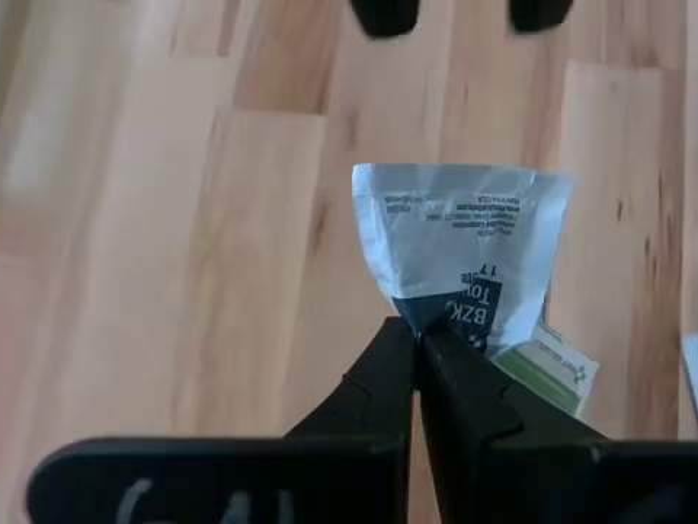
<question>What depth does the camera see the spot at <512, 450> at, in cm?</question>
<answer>5.4</answer>
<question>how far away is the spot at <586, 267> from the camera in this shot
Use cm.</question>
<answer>15.8</answer>
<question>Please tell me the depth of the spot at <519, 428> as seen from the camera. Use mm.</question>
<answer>60</answer>
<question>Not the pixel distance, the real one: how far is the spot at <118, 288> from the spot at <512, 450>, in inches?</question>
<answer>6.5</answer>
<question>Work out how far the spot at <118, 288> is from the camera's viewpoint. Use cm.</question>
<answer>18.0</answer>
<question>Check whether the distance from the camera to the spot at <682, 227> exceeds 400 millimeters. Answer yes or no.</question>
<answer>No.</answer>
